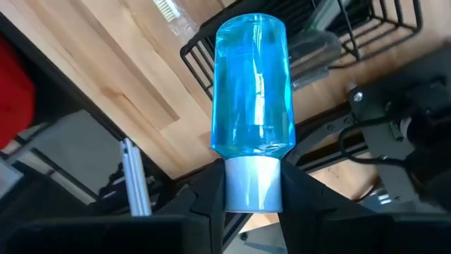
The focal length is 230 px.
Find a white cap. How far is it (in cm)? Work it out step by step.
Pixel: (252, 171)
Endpoints: (253, 156), (254, 212)
Span in the image = √((254 - 253)² + (212 - 156)²) = 56 px
True span ≈ 2.0 cm
Distance from the camera = focal length × true span / span in the image = 230 × 2.0 / 56 = 8.2 cm
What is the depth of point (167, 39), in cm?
26.6
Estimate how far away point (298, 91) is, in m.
0.285
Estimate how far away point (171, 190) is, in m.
0.374
